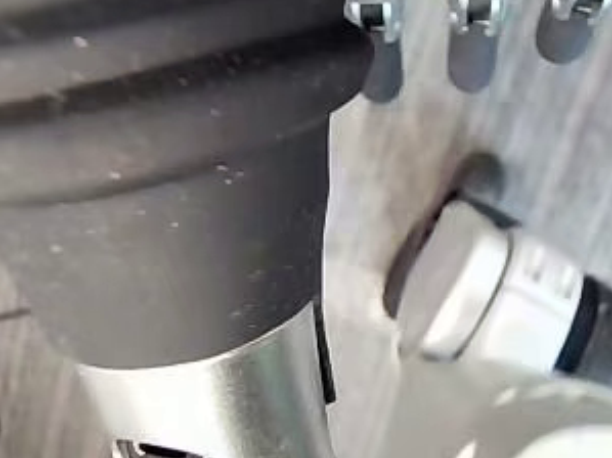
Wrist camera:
- distance from camera to the spot at (185,291): 2.6in
- the spot at (48,377) camera depth: 28.9in
- depth order the spot at (586,125) vs the spot at (82,58) - farther: the spot at (586,125)
- viewer distance to the spot at (148,305): 2.6in
- closer to camera (the spot at (205,303) vs the spot at (62,379)): the spot at (205,303)
